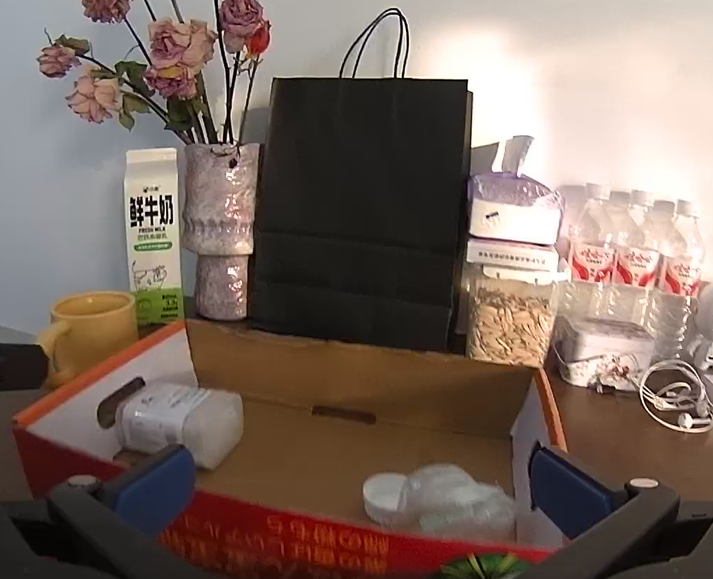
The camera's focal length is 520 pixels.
The distance separating the surface at [518, 44] and the surface at [264, 357] is roughly 506 millimeters.
The distance separating the surface at [205, 563] and the surface at [167, 215] is roughly 488 millimeters.
The distance separating the surface at [375, 32] and the surface at [361, 139] is roughly 187 millimeters.
In this photo, of the surface at [205, 563] and the surface at [608, 525], the one closer to the camera is the surface at [608, 525].
The distance from the camera to the surface at [518, 44] is 606 millimeters.
Looking at the surface at [264, 357] and the surface at [375, 32], what sits nearer the lens is the surface at [264, 357].
The surface at [361, 139] is at a depth of 594 millimeters.
From the lens, the surface at [167, 215] is about 636 millimeters away.
